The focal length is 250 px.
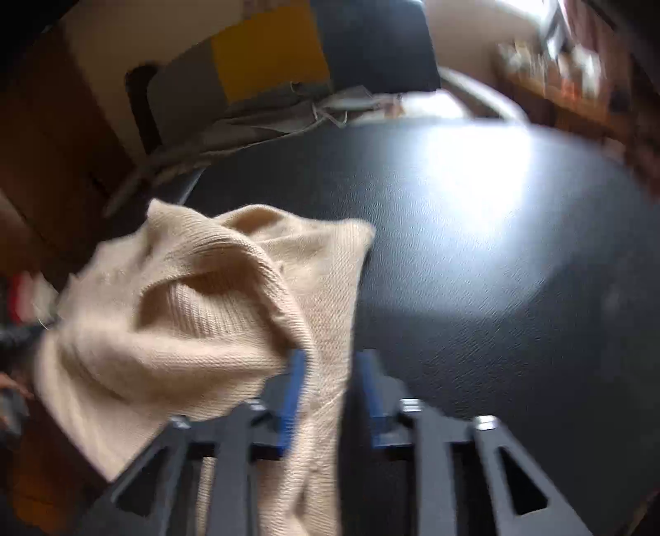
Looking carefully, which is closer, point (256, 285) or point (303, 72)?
point (256, 285)

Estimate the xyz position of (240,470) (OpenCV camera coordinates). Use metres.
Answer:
(-0.022, 0.047, 0.048)

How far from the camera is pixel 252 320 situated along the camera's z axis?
0.134m

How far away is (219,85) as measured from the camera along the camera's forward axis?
653mm

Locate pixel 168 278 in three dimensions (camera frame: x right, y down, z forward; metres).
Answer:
(-0.097, -0.003, 0.133)

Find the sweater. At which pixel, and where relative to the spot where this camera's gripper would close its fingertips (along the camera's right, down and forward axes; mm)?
(198,313), offset (-75, -19, 3)

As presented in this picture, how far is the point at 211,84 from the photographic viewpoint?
2.121 ft

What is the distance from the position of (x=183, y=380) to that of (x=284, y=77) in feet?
3.035

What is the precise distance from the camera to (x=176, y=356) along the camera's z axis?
11.6 centimetres

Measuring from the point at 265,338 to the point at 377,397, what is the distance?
71 millimetres

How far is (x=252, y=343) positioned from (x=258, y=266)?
42 mm

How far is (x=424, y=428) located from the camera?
2.53 inches

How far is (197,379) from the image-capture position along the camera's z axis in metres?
0.117

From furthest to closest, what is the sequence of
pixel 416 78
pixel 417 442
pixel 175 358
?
pixel 416 78 → pixel 175 358 → pixel 417 442

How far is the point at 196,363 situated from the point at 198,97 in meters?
1.021

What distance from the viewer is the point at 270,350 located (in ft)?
0.416

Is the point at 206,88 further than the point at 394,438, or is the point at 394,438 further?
the point at 206,88

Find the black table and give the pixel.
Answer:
[495,268]

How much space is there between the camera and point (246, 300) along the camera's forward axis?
0.139m
